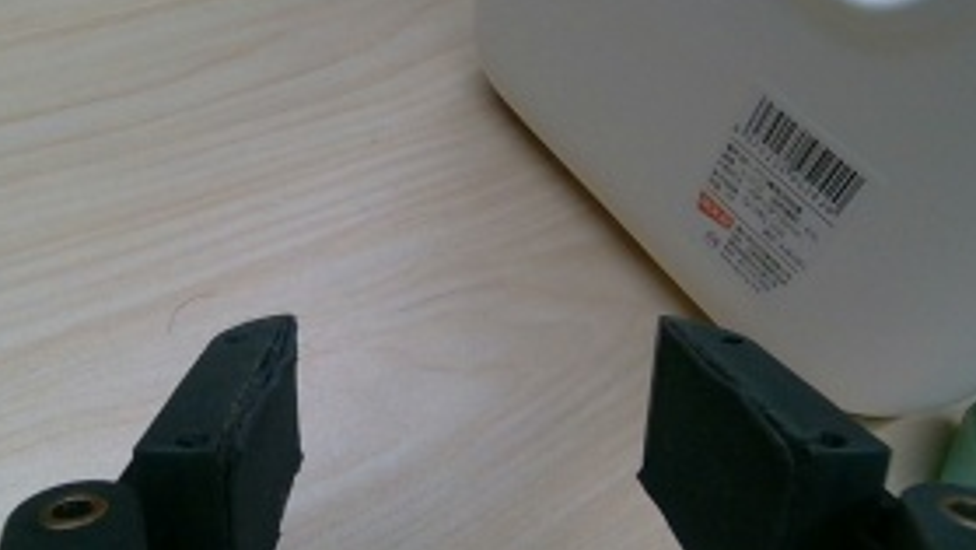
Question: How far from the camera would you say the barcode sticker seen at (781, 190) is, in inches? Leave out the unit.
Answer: 5.6

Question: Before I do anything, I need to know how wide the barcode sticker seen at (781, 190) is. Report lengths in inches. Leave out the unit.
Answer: 1.0

